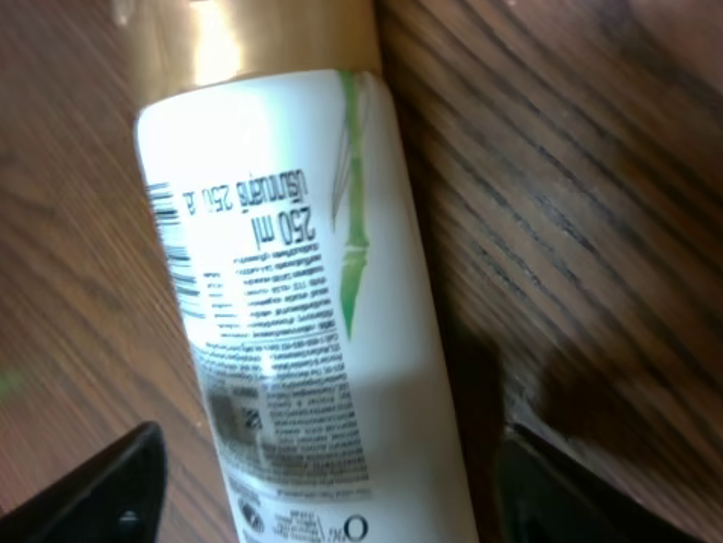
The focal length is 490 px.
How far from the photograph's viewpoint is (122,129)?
15.5 cm

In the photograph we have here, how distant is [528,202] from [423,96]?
0.03 meters

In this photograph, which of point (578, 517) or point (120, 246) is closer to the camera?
point (578, 517)

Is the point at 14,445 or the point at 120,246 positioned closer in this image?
the point at 120,246

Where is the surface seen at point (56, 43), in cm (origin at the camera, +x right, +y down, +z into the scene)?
(-10.7, -8.0, 16.4)

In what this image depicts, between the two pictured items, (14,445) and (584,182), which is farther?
(14,445)

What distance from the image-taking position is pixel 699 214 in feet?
0.29

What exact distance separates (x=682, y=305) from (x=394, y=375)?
0.05m

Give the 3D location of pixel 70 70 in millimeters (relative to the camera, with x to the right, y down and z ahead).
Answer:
(-101, -70, 163)

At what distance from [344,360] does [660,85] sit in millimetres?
73

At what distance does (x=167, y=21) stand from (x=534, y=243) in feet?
0.27

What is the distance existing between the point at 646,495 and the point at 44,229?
21.2 centimetres

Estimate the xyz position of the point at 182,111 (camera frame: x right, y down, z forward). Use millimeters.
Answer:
(-32, -29, 86)

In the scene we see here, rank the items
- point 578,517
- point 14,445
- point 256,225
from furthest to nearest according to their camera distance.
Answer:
point 14,445, point 256,225, point 578,517

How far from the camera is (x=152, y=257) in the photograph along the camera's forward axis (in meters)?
0.16

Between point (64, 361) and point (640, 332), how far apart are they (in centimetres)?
20.6

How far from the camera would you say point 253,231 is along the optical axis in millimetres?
87

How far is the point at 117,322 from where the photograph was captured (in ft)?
0.57

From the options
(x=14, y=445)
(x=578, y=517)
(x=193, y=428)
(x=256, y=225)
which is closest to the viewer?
(x=578, y=517)

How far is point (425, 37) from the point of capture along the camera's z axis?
105 mm

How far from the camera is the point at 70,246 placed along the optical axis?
18.1cm

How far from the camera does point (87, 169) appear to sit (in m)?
0.17

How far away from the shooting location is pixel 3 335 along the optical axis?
219 millimetres
